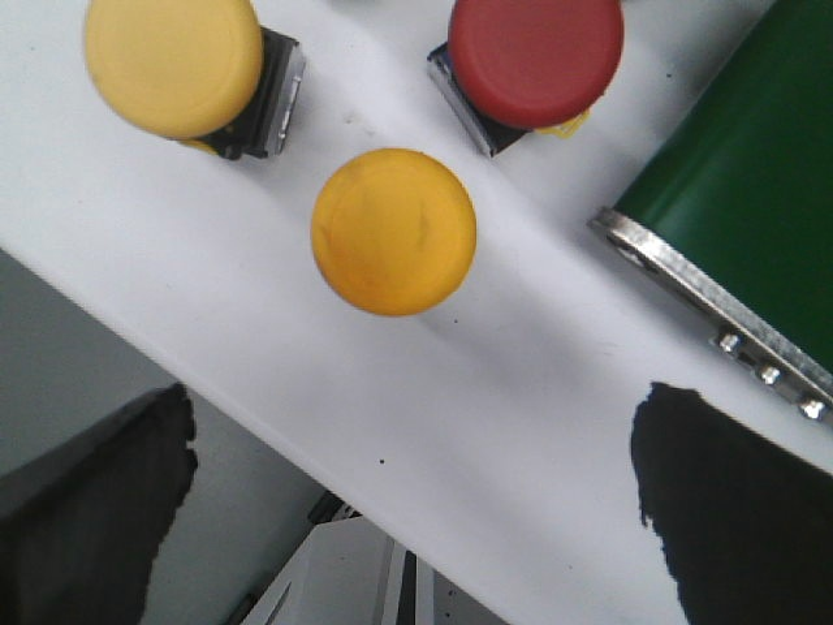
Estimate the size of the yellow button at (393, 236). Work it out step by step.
Real size ≈ 3.8 cm
Edges: (393, 149), (393, 314)
Apparent size = 314 - 149 = 165 px
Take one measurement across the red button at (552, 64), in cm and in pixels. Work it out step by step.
Real size ≈ 3.6 cm
Edges: (452, 64), (617, 64)
Apparent size = 617 - 452 = 165 px
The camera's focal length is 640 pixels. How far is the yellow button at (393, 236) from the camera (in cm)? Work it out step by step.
Depth = focal length · real size / apparent size = 640 · 3.8 / 165 = 14.7 cm
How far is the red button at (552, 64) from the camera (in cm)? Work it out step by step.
Depth = focal length · real size / apparent size = 640 · 3.6 / 165 = 14.0 cm
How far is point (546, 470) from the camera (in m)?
0.23
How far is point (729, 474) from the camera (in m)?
0.08
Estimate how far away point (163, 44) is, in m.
0.14
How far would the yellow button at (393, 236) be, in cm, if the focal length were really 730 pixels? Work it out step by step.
Depth = focal length · real size / apparent size = 730 · 3.8 / 165 = 16.8 cm
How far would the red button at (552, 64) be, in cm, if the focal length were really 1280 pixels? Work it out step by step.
Depth = focal length · real size / apparent size = 1280 · 3.6 / 165 = 27.9 cm
